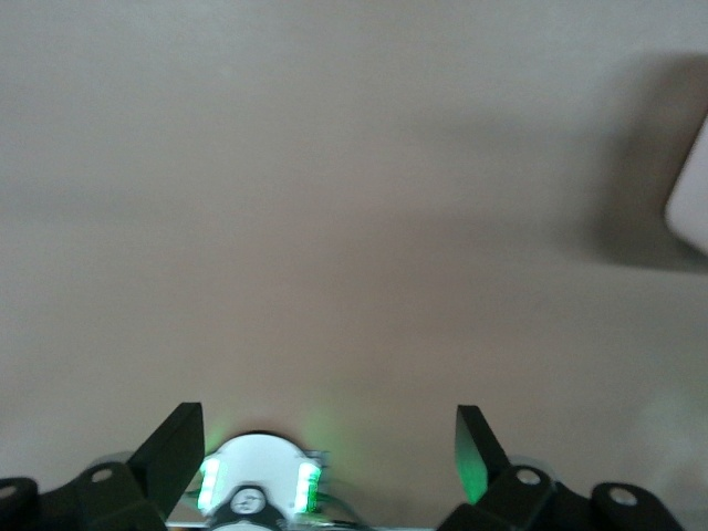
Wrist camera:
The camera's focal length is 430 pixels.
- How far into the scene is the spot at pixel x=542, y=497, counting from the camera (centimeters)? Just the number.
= 9.6
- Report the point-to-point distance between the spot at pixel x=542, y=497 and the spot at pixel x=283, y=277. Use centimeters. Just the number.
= 45.9
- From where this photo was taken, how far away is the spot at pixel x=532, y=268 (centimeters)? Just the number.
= 53.9
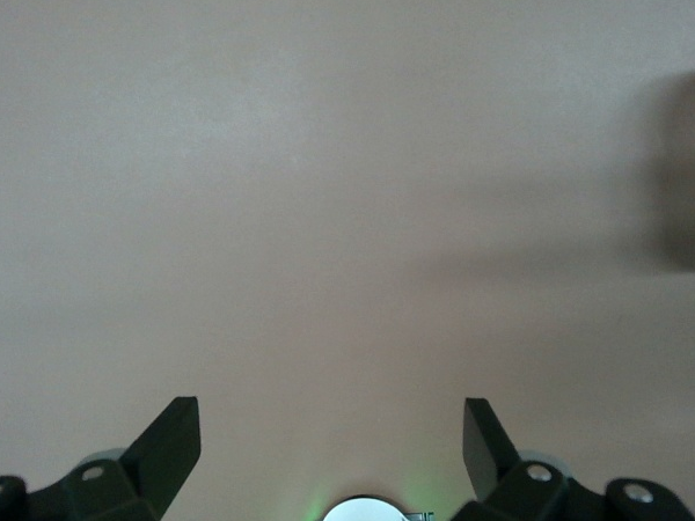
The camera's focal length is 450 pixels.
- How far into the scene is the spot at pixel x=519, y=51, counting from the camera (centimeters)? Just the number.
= 52.5
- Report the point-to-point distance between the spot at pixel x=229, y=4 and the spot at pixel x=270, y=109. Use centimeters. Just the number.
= 13.0
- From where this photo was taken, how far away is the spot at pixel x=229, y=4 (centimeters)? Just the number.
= 53.5
